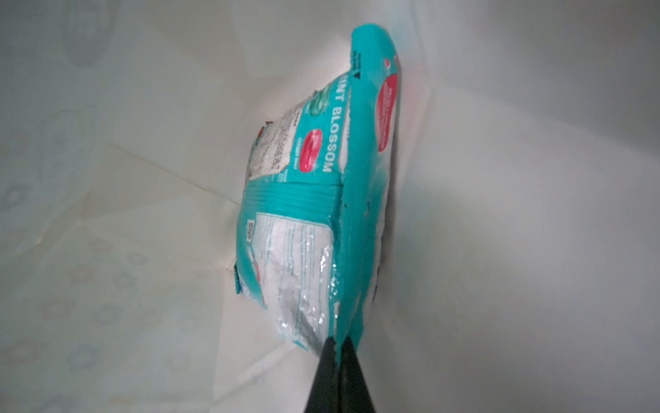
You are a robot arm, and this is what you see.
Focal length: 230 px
Question: Quick check: how far is the teal MINT BLOSSOM packet at (310, 200) from the spot at pixel (567, 150)? Roughly is fine.
Answer: Straight line: 11cm.

Question: How far away does the teal MINT BLOSSOM packet at (310, 200) sit from the point where this was shot? Roughly is fine.
Answer: Maybe 11cm.

Question: depth of the spot at pixel (576, 183)
Roughly is fine.
Answer: It's about 9cm away.

